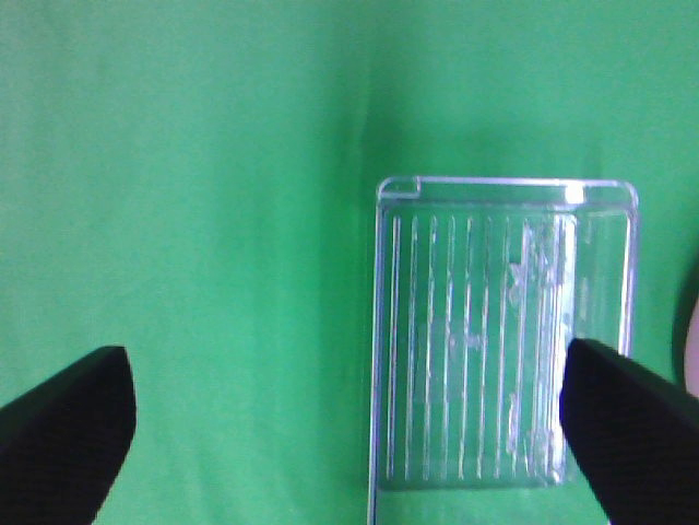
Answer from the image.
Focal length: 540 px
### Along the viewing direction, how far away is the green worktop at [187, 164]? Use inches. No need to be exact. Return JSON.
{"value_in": 12}

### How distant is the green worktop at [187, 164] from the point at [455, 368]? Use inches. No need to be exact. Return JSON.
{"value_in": 8}

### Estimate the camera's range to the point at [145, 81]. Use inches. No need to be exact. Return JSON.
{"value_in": 12}

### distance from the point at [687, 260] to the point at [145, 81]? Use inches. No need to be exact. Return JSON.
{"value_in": 13}

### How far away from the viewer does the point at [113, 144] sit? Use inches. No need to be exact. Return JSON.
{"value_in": 12}

